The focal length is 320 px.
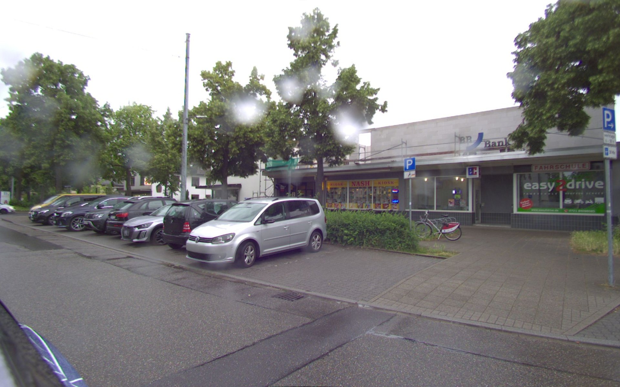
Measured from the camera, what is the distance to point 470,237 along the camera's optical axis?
512 inches

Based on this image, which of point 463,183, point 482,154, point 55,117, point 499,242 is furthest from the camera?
point 55,117

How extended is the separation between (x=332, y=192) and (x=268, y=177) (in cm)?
610

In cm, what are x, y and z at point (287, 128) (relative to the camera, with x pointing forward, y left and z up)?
(1557, 86, 298)

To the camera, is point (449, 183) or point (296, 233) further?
point (449, 183)

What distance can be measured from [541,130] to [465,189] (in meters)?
11.8

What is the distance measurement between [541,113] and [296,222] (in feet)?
29.0

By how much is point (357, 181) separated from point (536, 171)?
417 inches

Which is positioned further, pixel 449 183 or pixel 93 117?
pixel 93 117

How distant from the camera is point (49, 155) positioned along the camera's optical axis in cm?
2651

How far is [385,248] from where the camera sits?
10.1m

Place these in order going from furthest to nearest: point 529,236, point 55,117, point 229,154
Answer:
point 55,117 → point 229,154 → point 529,236

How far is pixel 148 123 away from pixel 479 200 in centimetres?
3255

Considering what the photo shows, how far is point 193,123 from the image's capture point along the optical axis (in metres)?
20.1

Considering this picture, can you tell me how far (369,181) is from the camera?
22.7 m

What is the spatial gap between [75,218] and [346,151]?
13675 mm

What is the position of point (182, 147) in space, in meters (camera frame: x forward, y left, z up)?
(18.52, 7.05, 2.51)

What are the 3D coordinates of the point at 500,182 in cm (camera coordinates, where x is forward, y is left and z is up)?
(1885, -1144, 55)

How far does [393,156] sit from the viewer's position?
20253 mm

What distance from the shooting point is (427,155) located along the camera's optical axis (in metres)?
18.9

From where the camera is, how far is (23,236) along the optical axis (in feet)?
48.0

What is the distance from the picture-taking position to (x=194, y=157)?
20.9m

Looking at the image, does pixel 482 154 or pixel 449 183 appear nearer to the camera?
pixel 482 154
